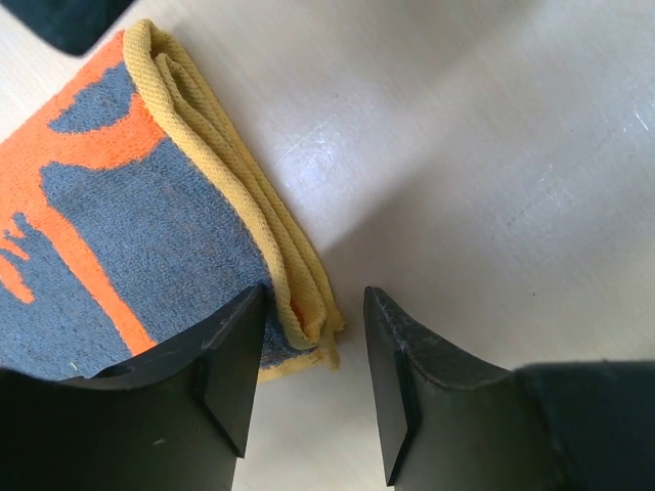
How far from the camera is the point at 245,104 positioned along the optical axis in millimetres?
143

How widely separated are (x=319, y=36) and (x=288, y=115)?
2.7 centimetres

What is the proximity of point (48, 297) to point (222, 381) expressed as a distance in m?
0.129

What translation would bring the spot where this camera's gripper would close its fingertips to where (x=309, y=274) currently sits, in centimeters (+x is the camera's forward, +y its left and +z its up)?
(0.1, 0.2, 0.7)

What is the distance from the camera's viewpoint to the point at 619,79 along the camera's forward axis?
0.118 m

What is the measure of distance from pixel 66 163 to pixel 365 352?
0.137 meters

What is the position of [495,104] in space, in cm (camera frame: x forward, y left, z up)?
(12.6, -5.3, 4.6)

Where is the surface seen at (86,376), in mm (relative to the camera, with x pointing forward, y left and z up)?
(185, 114, -59)

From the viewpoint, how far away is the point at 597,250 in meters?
0.131

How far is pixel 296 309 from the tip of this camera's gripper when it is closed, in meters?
0.010

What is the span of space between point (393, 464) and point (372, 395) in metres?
0.069

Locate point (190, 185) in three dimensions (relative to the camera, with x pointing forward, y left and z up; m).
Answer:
(0.146, 0.051, 0.024)

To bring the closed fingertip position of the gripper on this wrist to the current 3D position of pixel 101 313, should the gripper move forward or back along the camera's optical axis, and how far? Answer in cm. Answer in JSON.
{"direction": "forward", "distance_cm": 2.4}

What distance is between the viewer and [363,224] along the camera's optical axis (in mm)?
145

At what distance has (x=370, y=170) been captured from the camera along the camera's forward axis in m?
0.139

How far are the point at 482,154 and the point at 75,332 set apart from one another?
186 millimetres

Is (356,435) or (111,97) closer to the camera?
(111,97)

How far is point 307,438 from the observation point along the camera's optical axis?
17.4 cm

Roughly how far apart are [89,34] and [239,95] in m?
0.064

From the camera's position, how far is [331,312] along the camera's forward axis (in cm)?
15.4

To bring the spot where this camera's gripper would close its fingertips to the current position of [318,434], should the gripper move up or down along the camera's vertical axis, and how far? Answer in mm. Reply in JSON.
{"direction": "down", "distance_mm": 63}

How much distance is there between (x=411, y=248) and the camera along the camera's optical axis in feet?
0.470

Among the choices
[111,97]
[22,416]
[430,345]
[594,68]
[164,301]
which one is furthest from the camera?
[164,301]

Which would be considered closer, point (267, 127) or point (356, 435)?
point (267, 127)

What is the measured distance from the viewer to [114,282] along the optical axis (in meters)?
0.166

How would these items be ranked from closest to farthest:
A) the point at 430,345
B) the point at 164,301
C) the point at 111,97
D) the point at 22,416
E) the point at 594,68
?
the point at 22,416
the point at 430,345
the point at 594,68
the point at 111,97
the point at 164,301
